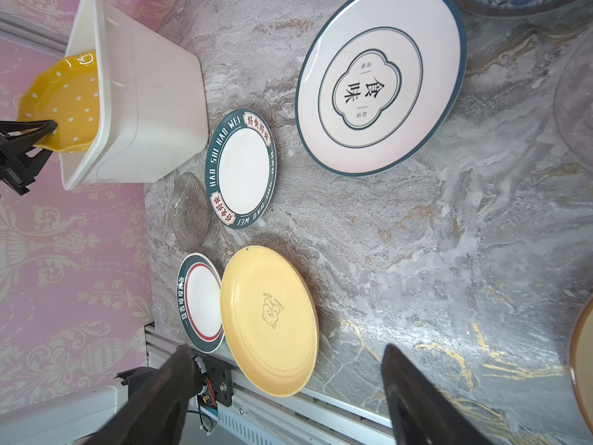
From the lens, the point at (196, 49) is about 49.1 cm away.
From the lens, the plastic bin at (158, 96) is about 39.6 cm away.
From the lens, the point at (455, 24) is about 21.7 cm away.
